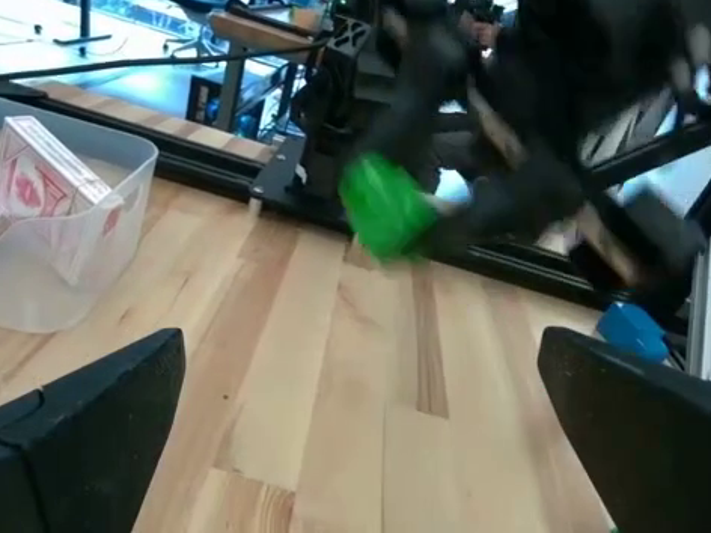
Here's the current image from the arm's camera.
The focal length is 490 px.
The arm's lateral step to align the jaws with the red-backed card pack @ (48, 187) is 7.2 inches left.
Moving straight along its axis, the tool tip reaches the level of the red-backed card pack @ (48, 187) after 7.9 inches.
